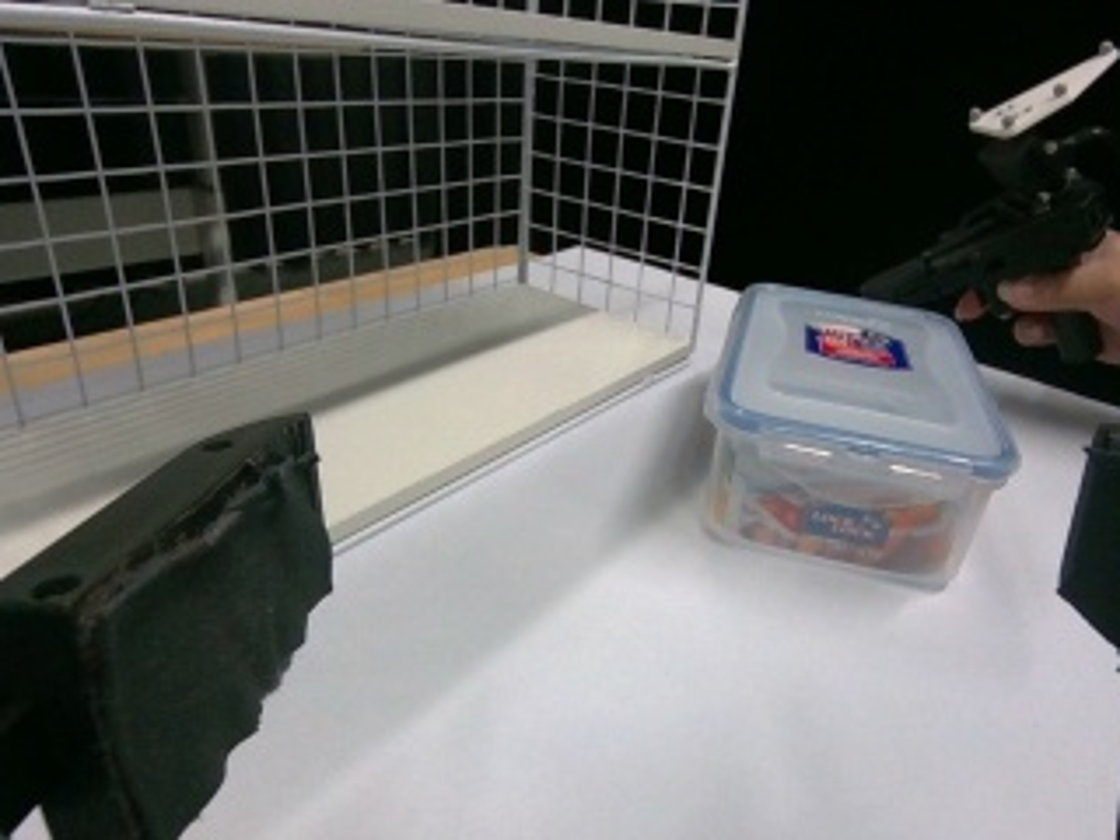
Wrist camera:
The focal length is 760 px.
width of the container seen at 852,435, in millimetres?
About 124 mm across.
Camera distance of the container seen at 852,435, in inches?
Around 11.7 in.
